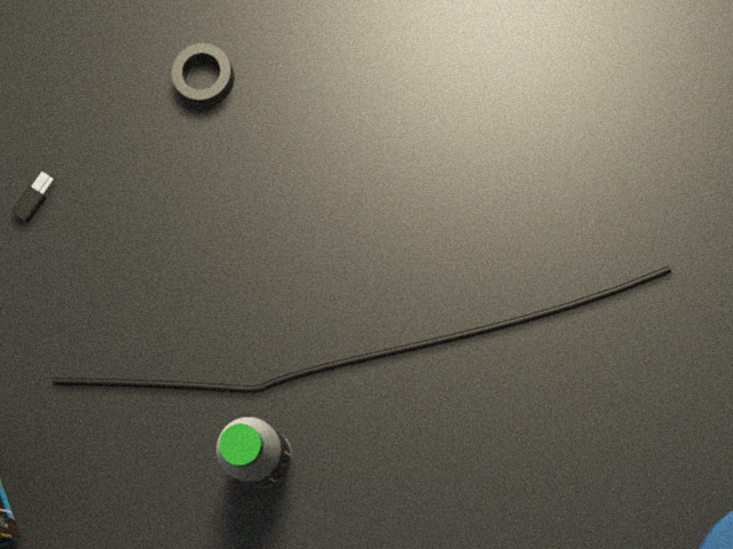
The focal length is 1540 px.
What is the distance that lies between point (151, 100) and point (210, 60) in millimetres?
59

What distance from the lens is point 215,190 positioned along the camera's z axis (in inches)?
49.40

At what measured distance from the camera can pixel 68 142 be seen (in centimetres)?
127.7

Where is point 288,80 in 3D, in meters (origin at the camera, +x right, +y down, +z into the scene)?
(-0.065, -0.160, 1.269)

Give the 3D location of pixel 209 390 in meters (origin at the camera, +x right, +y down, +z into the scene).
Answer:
(-0.125, 0.092, 1.217)

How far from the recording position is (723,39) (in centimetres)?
124.0

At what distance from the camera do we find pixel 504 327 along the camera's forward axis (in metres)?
1.203

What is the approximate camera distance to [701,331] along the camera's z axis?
46.90 inches

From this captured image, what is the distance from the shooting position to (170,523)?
1.200 metres

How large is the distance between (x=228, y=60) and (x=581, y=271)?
1.096 ft

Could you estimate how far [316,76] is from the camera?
4.158 feet

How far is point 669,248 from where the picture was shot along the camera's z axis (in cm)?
120.7

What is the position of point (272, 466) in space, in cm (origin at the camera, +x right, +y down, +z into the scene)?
(-6.9, 14.1, 112.9)

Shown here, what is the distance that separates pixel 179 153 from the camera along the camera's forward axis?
1.265 meters
